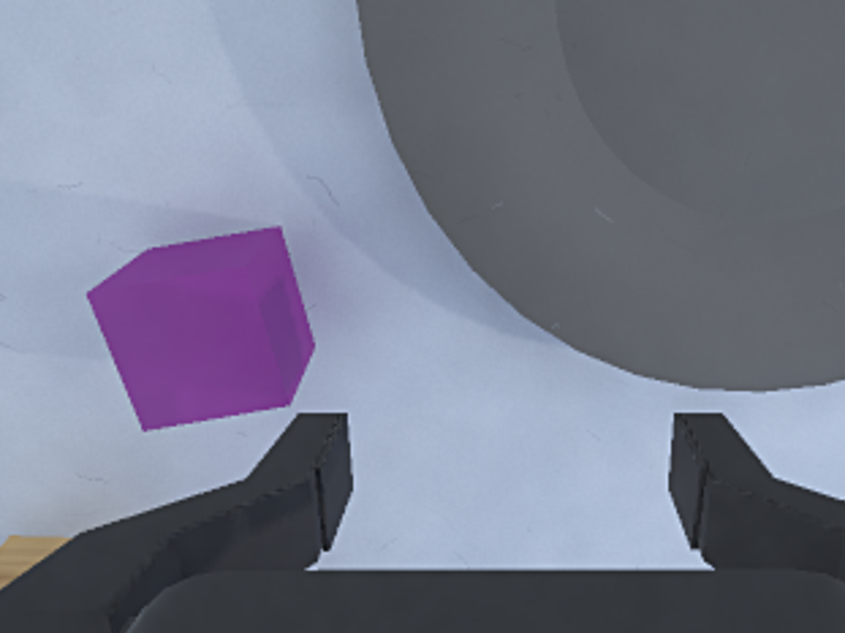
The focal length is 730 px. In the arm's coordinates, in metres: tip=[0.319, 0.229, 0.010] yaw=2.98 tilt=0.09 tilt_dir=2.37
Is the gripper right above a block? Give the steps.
Block: at (207, 327)
Spot straight below the gripper: (496, 348)
Error right in the image: about -0.059 m
Error up in the image: about 0.021 m
Image right, in the arm's axes = (cos(yaw), sin(yaw)) = (cos(2.98), sin(2.98)) = (-0.987, 0.161)
Image up, in the arm's axes = (-sin(yaw), cos(yaw)) = (-0.161, -0.987)
Move = error right * image right + error up * image up = -0.059 * (-0.987, 0.161) + 0.021 * (-0.161, -0.987) = (0.055, -0.030) m
Goal = tip + move = (0.319, 0.229) + (0.055, -0.030) = (0.374, 0.199) m
Distance to move = sqrt(0.055^2 + (-0.030)^2) = 0.063 m
Lined up (within 0.02 m)? 0.063 >= 0.02, so no
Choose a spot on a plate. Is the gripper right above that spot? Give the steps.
Plate: at (778, 66)
Spot straight below the gripper: (496, 348)
Error right in the image: about 0.064 m
Error up in the image: about 0.068 m
Image right, in the arm's axes = (cos(yaw), sin(yaw)) = (cos(2.98), sin(2.98)) = (-0.987, 0.161)
Image up, in the arm's axes = (-sin(yaw), cos(yaw)) = (-0.161, -0.987)
Move = error right * image right + error up * image up = 0.064 * (-0.987, 0.161) + 0.068 * (-0.161, -0.987) = (-0.074, -0.057) m
Goal = tip + move = (0.319, 0.229) + (-0.074, -0.057) = (0.245, 0.172) m
Distance to move = sqrt((-0.074)^2 + (-0.057)^2) = 0.093 m
Lined up (within 0.02 m)? 0.093 >= 0.02, so no
